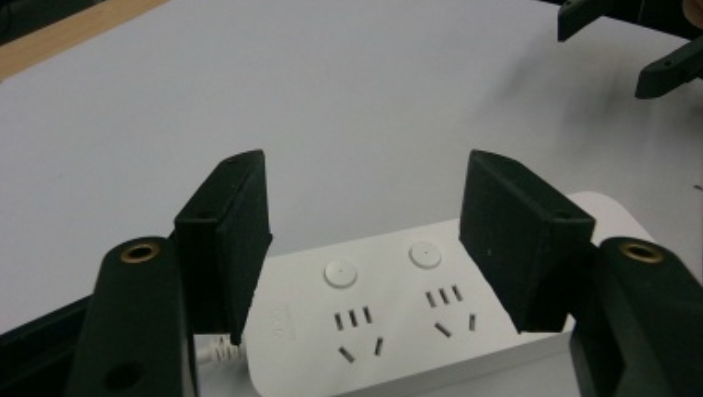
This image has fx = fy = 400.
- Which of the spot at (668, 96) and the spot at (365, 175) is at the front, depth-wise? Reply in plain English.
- From the camera's viewpoint, the closer of the spot at (668, 96) and the spot at (365, 175) is the spot at (365, 175).
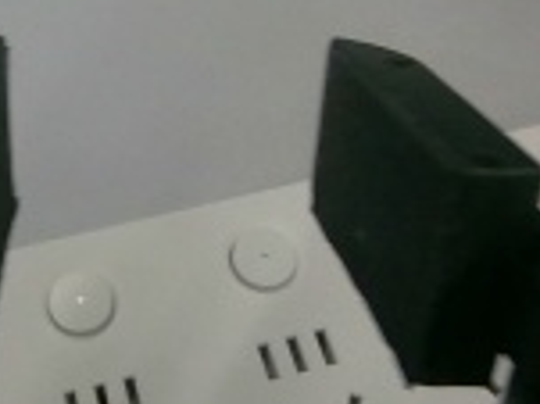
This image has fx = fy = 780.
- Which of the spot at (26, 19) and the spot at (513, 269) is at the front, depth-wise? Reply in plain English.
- From the camera's viewpoint, the closer of the spot at (26, 19) and the spot at (513, 269) is the spot at (513, 269).
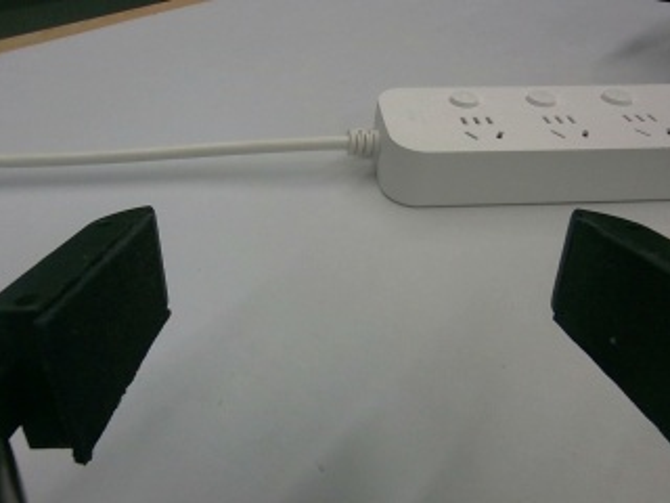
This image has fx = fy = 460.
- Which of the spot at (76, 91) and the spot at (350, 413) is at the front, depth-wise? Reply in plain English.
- From the camera's viewpoint, the closer of the spot at (76, 91) and the spot at (350, 413) is the spot at (350, 413).
